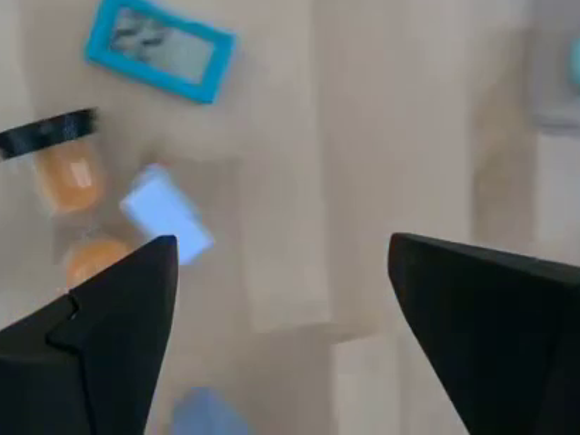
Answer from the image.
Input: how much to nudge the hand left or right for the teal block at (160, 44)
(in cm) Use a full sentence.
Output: Seen from the wrist camera, the teal block at (160, 44) is offset from the fingertips by 5.1 centimeters left.
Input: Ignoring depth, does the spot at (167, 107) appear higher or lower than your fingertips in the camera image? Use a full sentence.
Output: The spot at (167, 107) is higher in the camera image.
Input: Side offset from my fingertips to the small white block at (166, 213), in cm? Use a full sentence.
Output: The sideways correction needed to align the end effector with the small white block at (166, 213) is 4.1 centimeters left.
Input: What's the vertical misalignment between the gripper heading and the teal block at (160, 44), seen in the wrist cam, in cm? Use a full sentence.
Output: In the gripper's frame, the teal block at (160, 44) sits relative to its pointing line, up or down, at 3.9 centimeters up.
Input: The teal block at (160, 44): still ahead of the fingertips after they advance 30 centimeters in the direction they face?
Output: No.
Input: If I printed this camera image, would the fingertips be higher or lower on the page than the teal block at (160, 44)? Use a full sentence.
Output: In the camera image, the fingertips appear lower than the teal block at (160, 44).
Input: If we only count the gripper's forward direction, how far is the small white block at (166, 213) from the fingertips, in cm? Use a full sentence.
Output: Moving straight along its axis, the tool tip reaches the level of the small white block at (166, 213) after 6.4 centimeters.
